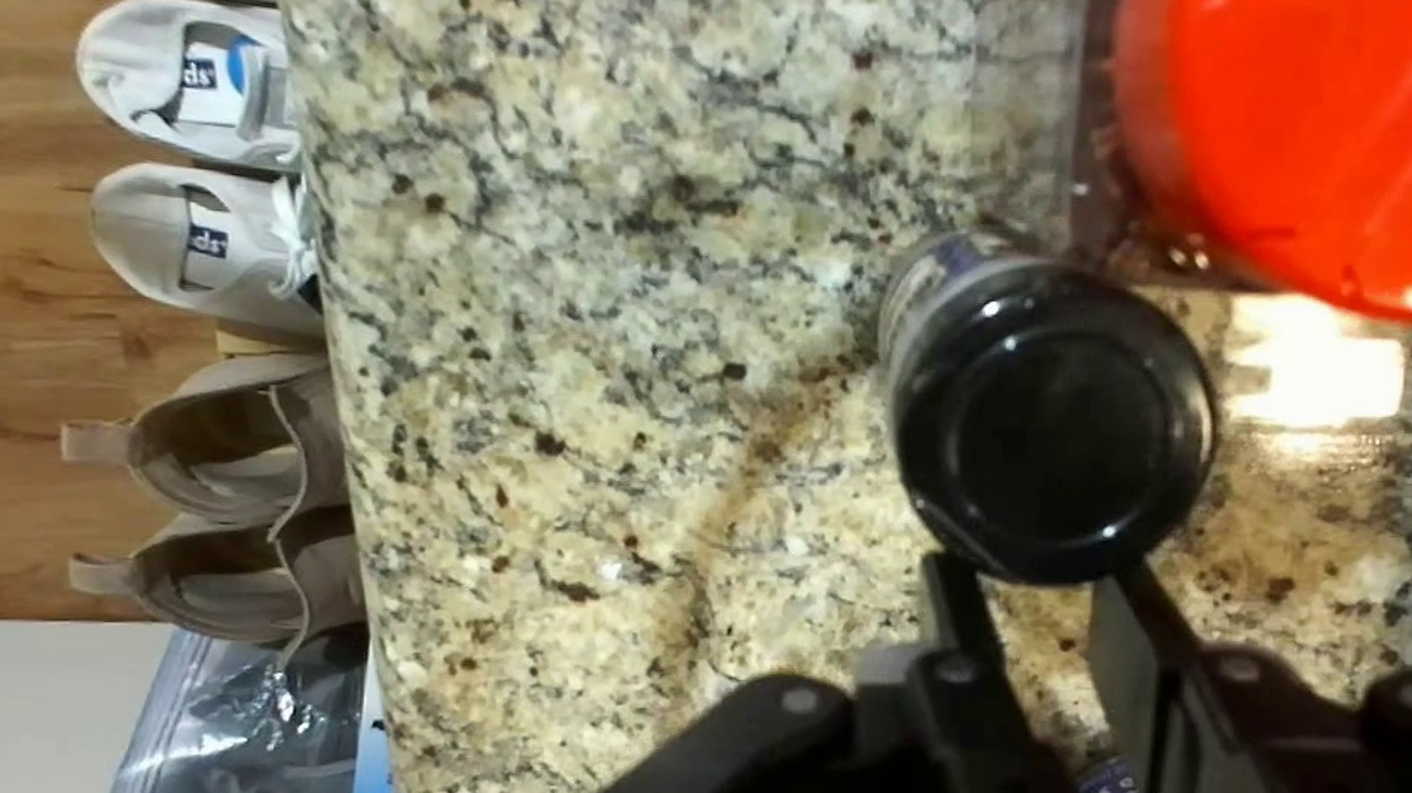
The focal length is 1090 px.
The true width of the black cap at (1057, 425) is 0.043 metres.
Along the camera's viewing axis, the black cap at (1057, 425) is 0.149 metres out.
